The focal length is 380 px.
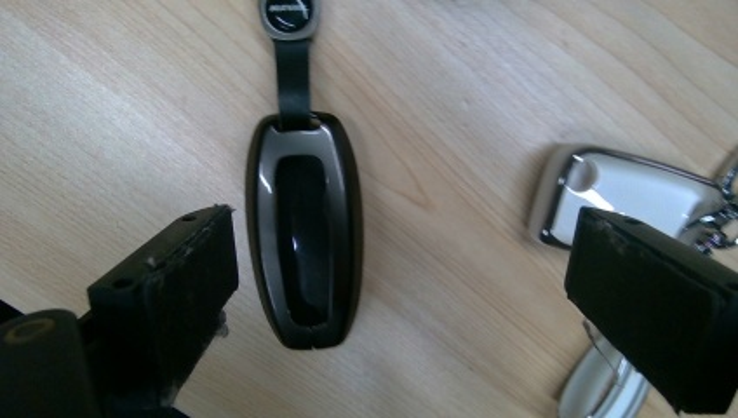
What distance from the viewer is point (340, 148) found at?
0.128 m

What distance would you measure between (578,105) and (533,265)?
0.218 ft

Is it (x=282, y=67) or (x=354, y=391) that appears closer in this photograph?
(x=282, y=67)

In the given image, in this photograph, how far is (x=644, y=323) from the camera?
7.2cm

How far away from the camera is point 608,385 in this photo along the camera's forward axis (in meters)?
0.161

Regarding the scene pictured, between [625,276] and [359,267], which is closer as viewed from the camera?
[625,276]

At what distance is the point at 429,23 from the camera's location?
0.136m

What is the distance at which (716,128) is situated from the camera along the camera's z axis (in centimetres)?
15.3

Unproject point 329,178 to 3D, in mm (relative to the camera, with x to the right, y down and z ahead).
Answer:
(-13, -10, 129)

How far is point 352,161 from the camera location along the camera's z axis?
5.25 inches

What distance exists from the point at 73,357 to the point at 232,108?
0.338 feet

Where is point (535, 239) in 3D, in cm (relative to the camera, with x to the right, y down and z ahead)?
(6.4, 1.2, 14.6)

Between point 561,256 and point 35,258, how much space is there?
20.8cm

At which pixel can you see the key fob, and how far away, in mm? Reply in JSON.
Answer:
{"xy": [301, 230], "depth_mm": 132}

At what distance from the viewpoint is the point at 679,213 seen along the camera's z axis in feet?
0.472

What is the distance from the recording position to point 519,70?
0.142 meters

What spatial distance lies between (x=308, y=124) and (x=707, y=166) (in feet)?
0.536
